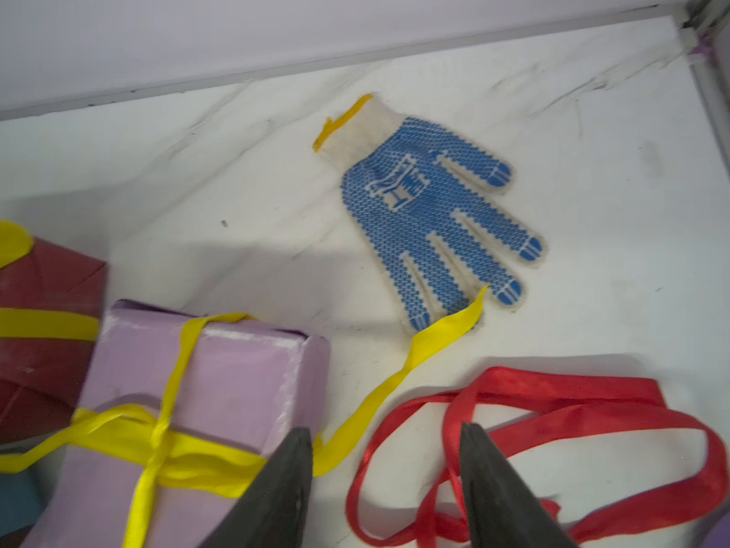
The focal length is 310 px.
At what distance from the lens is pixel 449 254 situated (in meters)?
0.25

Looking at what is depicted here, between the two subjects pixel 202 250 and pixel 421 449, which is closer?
pixel 421 449

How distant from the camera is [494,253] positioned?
25.0 cm

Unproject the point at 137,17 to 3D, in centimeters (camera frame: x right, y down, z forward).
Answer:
(-21.8, -23.0, 30.3)

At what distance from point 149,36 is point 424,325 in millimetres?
383

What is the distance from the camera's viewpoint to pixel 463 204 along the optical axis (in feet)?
0.85

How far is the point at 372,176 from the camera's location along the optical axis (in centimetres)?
27.0

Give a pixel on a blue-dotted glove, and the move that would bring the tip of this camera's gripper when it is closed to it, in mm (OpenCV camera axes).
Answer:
[428, 209], offset (50, -101, 168)

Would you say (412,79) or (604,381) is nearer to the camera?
(604,381)

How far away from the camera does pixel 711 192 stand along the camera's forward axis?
0.23 m

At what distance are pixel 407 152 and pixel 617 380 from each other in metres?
0.23

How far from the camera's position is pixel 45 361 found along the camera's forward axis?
0.791 ft

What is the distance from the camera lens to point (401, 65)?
0.998ft

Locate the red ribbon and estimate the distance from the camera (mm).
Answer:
[565,418], 210 mm

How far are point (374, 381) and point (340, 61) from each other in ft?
0.98

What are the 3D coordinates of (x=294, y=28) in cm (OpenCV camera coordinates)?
(-7.2, -23.5, 31.5)

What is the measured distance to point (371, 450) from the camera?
227 mm

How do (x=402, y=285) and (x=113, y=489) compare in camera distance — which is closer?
(x=113, y=489)

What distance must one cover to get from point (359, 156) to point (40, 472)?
14.47 inches
